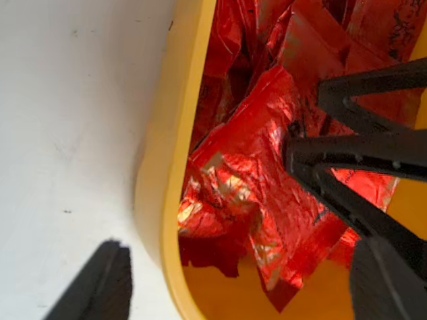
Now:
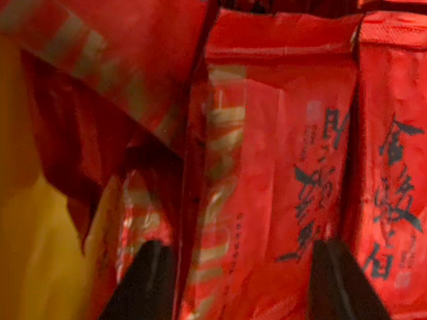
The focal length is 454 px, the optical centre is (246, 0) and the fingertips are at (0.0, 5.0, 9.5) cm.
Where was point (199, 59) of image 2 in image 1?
[287, 8]
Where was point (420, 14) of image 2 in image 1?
[379, 41]
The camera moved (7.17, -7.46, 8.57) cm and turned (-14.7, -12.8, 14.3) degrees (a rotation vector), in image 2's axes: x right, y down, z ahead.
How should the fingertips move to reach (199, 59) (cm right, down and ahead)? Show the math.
In image 1: (287, 8)
Lens distortion: small
Corrected for the turn = (287, 8) rotated by (14.7, 12.8, -14.3) degrees = (381, -137)
Parallax in y = -137 - 59 = -196 px
Pixels from centre = -137 - 0 = -137 px
Depth = (focal length * move down - pixels from centre * move ahead) / parallax = (454 * (-7.46) - (-137) * 8.57) / (-196) = (-3386.84 - (-1174.09)) / (-196) = -2212.75 / (-196) = 11.3 cm
Right of the camera = (x - centre x) * depth / focal length = (199 - 246) * 11.3 / 454 = -1.2 cm
Down from the camera = (y - centre y) * depth / focal length = (59 - 0) * 11.3 / 454 = 1.5 cm
Offset = (right, down, depth) - fingertips = (-1.2, 1.5, 11.3) - (0.0, 5.0, 9.5) = (-1.2, -3.5, 1.8) cm
Would closing now pinch that exact spot? no
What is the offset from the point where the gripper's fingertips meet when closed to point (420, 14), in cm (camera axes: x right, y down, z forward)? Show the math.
In image 1: (379, 41)
Lens distortion: small
Corrected for the turn = (379, 41) rotated by (14.7, 12.8, -14.3) degrees = (494, -130)
Parallax in y = -130 - 14 = -144 px
Pixels from centre = -130 - 0 = -130 px
Depth = (focal length * move down - pixels from centre * move ahead) / parallax = (454 * (-7.46) - (-130) * 8.57) / (-144) = (-3386.84 - (-1114.1)) / (-144) = -2272.74 / (-144) = 15.8 cm
Right of the camera = (x - centre x) * depth / focal length = (420 - 246) * 15.8 / 454 = 6.1 cm
Down from the camera = (y - centre y) * depth / focal length = (14 - 0) * 15.8 / 454 = 0.5 cm
Offset = (right, down, depth) - fingertips = (6.1, 0.5, 15.8) - (0.0, 5.0, 9.5) = (6.1, -4.5, 6.3) cm
Would closing now pinch that exact spot? no
